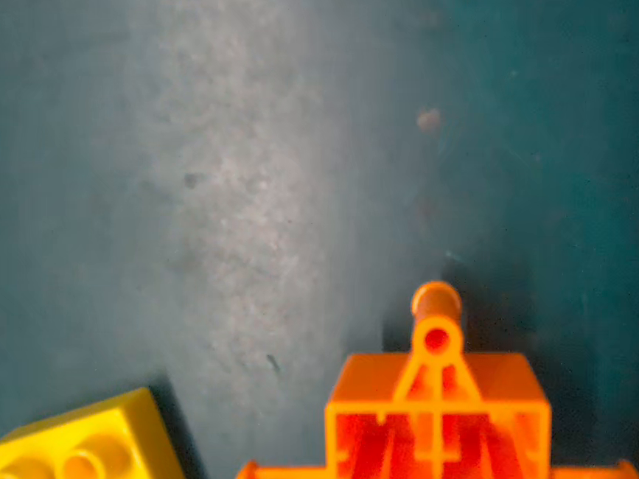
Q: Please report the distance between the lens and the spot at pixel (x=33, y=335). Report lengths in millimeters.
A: 118 millimeters.
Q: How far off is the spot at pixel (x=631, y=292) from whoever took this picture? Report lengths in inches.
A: 3.3 inches.
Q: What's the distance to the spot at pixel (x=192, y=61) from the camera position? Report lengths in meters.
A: 0.100 meters.
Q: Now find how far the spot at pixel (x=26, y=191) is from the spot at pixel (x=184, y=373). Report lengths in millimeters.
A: 46 millimeters.
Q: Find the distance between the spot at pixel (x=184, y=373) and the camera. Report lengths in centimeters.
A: 11.0 centimeters.
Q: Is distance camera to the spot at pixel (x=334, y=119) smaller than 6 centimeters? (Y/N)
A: N.
